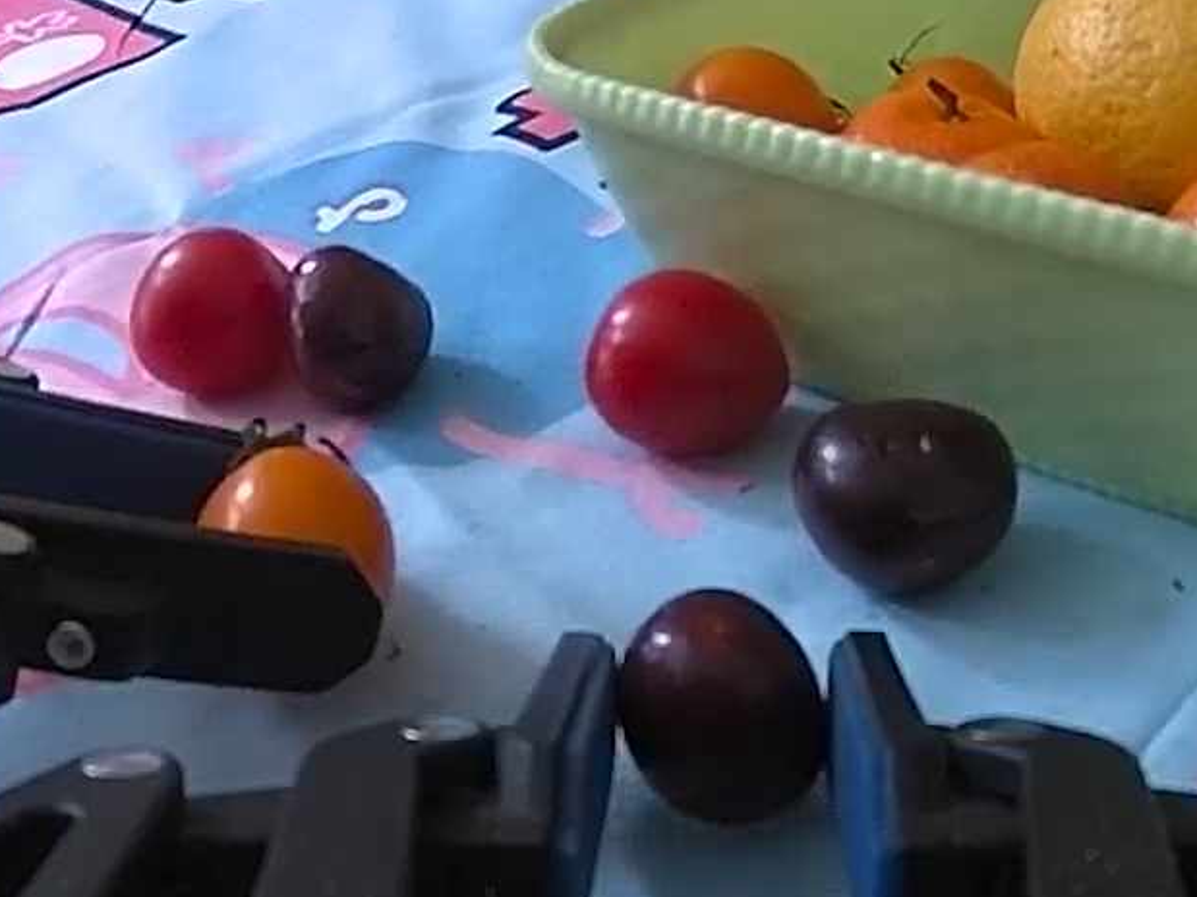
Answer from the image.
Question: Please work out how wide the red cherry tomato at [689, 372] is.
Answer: 2.9 centimeters

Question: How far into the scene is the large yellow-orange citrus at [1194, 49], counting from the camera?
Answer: 21.6 centimeters

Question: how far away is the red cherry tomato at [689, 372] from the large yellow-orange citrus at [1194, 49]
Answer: 9.4 centimeters

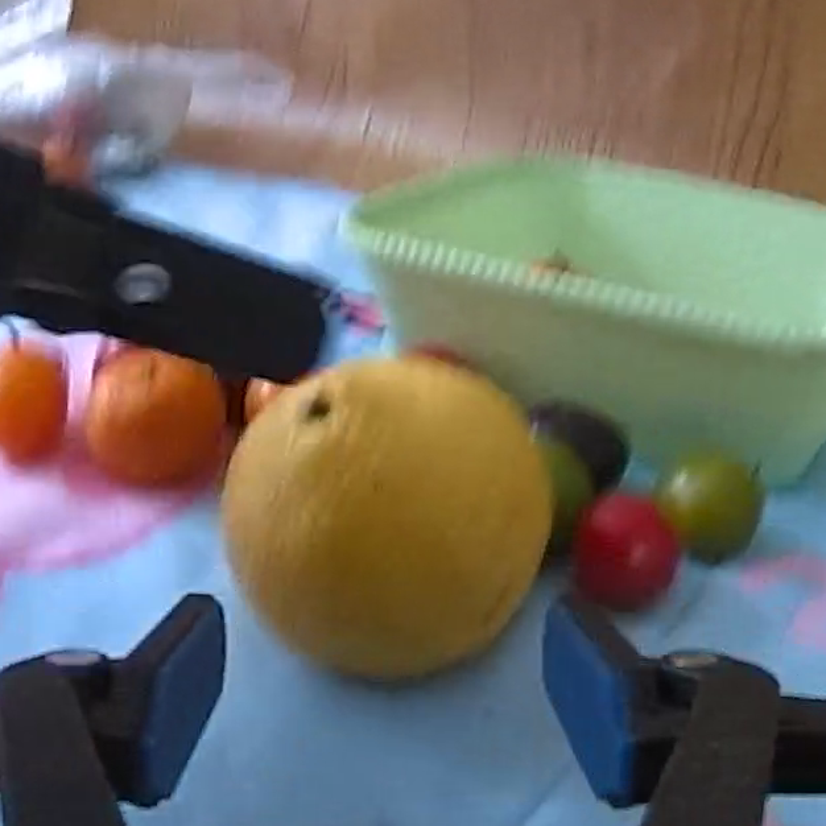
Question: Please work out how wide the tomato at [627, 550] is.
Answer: 2.3 centimeters

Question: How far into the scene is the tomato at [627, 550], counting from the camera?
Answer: 20.2 centimeters

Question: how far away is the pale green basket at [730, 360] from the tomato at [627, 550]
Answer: 6.1 centimeters

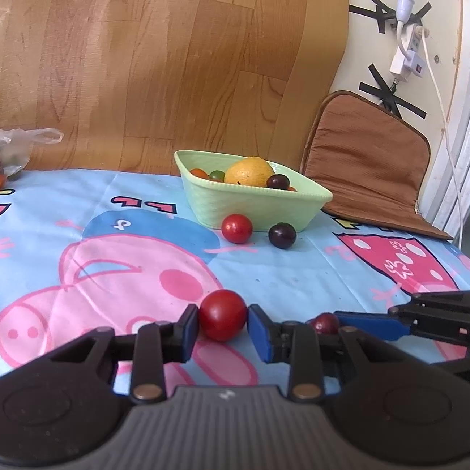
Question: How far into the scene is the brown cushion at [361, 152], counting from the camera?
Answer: 47.5 centimeters

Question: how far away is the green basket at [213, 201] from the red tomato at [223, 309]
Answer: 13.0 centimeters

